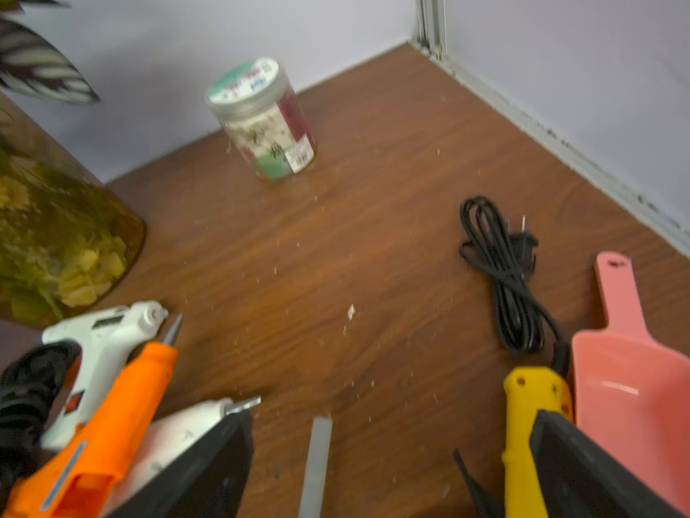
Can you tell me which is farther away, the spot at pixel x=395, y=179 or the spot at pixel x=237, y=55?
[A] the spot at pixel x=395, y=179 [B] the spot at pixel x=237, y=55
[B] the spot at pixel x=237, y=55
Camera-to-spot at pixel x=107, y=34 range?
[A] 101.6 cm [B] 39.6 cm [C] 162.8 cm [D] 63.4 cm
[B] 39.6 cm
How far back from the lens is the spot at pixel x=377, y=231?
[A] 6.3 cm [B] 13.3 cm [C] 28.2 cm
[C] 28.2 cm
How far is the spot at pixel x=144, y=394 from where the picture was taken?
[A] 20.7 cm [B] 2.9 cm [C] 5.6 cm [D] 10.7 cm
[A] 20.7 cm
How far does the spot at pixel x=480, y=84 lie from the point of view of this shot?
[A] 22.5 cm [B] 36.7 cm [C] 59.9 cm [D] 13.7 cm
[B] 36.7 cm
